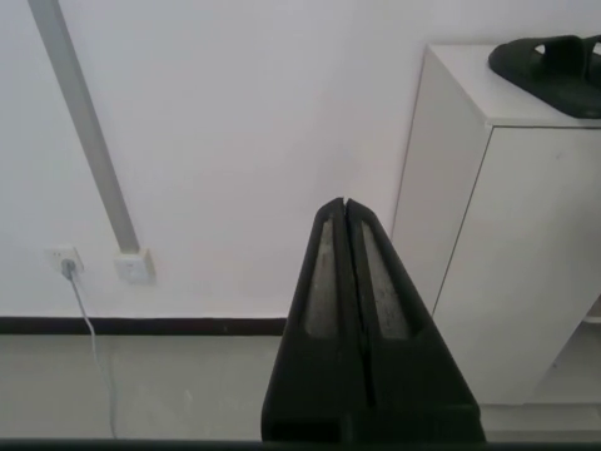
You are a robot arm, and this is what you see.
Pixel x=356, y=183: more than 1000 mm from the lens or not? (Y/N)

N

Pixel x=496, y=337: more than 1000 mm from the lens or not? (Y/N)

N

Pixel x=15, y=189: more than 1500 mm from the lens or not? (Y/N)

N

Pixel x=132, y=291: more than 800 mm from the lens or not? (Y/N)

Y

Pixel x=99, y=325: more than 2200 mm from the lens or not? (Y/N)

N

Pixel x=178, y=103: more than 2000 mm from the lens or not? (Y/N)

N

Tell me the distance between the camera and pixel x=133, y=242.

Roughly 881 mm from the viewpoint.

Could you tell me how far apart pixel x=496, y=337 and pixel x=15, y=189 really are?

924 mm

